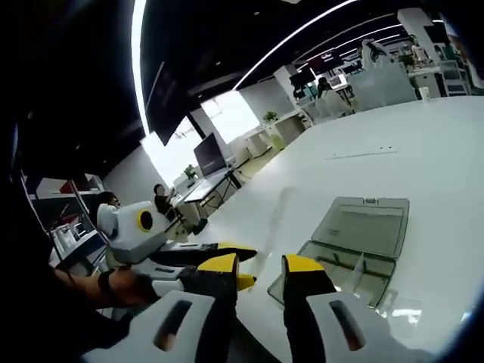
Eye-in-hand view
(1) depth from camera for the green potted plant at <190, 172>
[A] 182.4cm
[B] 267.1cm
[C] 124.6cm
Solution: [B] 267.1cm
